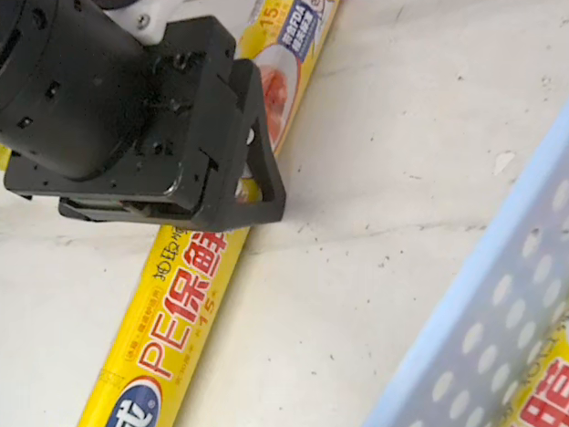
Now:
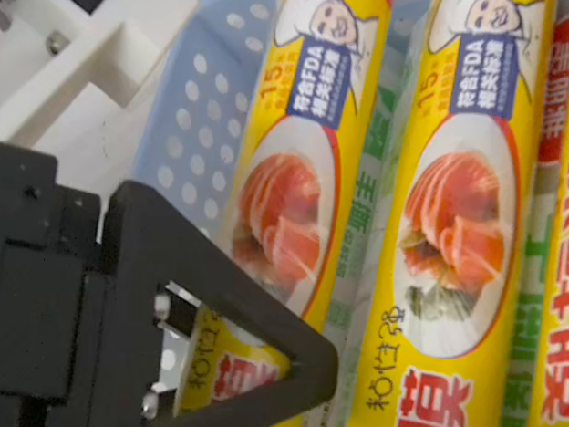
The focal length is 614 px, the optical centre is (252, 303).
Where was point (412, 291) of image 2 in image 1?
moved
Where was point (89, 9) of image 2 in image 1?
moved
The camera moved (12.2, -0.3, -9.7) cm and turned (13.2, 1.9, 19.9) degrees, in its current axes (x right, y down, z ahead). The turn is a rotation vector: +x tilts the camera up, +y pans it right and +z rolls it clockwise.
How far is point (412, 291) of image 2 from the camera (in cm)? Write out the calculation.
Same point in image 1: it moved, so can't triangulate
Depth ≈ 16.8 cm
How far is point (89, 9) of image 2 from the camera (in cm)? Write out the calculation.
Same point in image 1: it moved, so can't triangulate
Depth ≈ 18.7 cm
